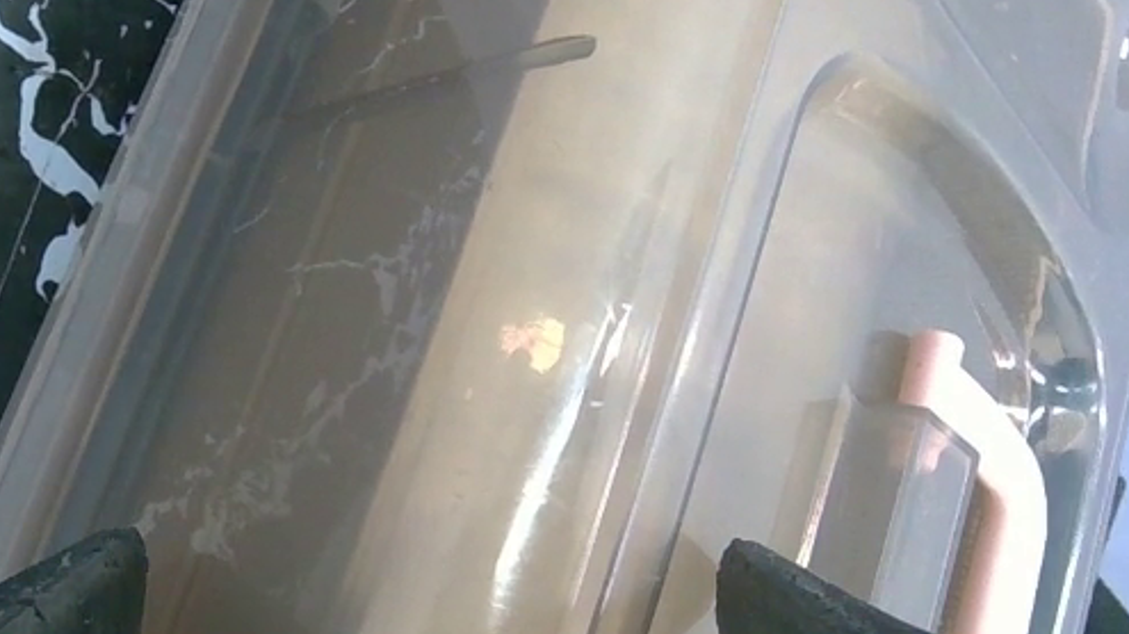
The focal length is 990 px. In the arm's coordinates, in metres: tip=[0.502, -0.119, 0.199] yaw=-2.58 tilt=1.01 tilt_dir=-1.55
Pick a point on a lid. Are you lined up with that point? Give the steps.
Lid: pixel (429, 571)
Going straight down, the gripper lands at: (427, 557)
Gap right in the picture ≈ -0.013 m
Gap up in the picture ≈ 0.002 m
Picture right, in the arm's axes = (cos(yaw), sin(yaw)) = (cos(-2.58), sin(-2.58)) = (-0.846, -0.533)
Picture up, in the arm's axes = (-sin(yaw), cos(yaw)) = (0.533, -0.846)
Move = gap right × picture right + gap up × picture up = -0.013 × (-0.846, -0.533) + 0.002 × (0.533, -0.846) = (0.012, 0.005) m
Goal = tip + move = (0.502, -0.119) + (0.012, 0.005) = (0.514, -0.114) m
Length of the move = √(0.012² + 0.005²) = 0.013 m
Lined up (within 0.02 m)? 0.013 < 0.02, so yes
